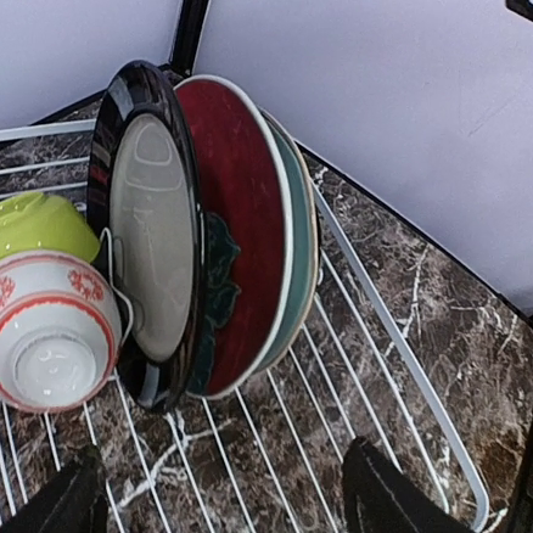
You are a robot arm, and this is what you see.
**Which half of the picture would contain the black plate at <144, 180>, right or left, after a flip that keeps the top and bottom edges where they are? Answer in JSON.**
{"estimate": "right"}

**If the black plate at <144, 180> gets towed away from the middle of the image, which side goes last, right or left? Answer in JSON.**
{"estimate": "right"}

